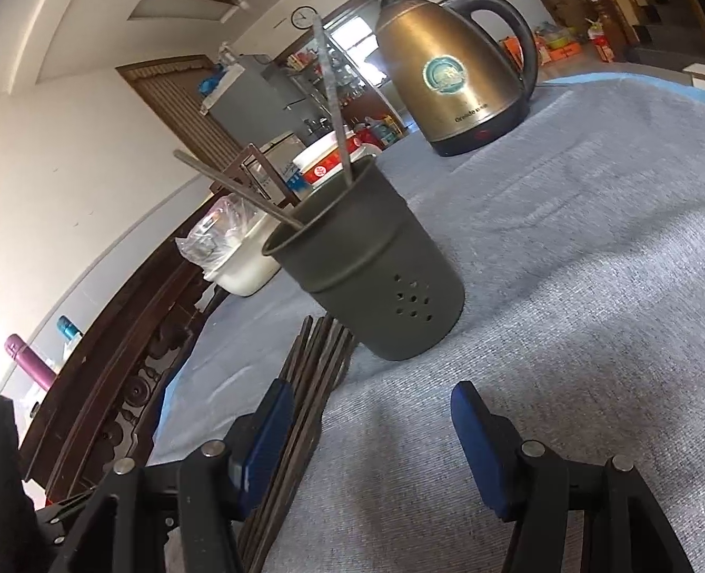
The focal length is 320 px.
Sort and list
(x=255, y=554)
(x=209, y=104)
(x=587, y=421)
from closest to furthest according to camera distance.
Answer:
(x=587, y=421), (x=255, y=554), (x=209, y=104)

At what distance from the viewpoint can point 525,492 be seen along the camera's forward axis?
0.192ft

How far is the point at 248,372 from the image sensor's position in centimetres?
33.8

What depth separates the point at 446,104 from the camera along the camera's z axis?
333 millimetres

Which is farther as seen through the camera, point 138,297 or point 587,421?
point 138,297

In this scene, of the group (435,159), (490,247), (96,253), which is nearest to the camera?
(490,247)

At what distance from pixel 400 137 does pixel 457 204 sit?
4.16 metres

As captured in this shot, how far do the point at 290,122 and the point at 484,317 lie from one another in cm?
298.8

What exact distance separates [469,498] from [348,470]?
7.4 centimetres

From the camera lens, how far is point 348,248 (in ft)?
0.49

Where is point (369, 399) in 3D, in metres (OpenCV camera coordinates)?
(0.010, 0.067, 0.184)

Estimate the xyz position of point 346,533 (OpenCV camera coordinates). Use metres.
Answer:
(-0.005, 0.122, 0.127)

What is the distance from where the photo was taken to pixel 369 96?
3943mm

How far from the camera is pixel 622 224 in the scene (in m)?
0.14

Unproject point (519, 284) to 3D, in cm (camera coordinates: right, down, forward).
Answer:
(9.5, -0.2, 16.7)

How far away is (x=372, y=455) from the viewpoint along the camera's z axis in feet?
0.51

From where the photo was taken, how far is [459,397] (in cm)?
10.4

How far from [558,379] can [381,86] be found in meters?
4.91

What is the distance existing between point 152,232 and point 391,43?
1.93 meters

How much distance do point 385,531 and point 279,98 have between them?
122.28 inches

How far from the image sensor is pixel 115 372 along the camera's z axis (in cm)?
46.4

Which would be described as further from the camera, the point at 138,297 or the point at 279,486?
the point at 138,297
